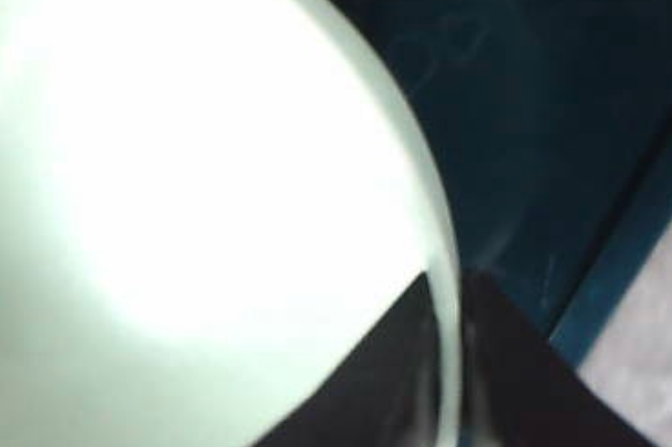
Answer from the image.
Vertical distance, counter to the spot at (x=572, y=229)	0 millimeters.
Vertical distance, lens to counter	192 millimeters.
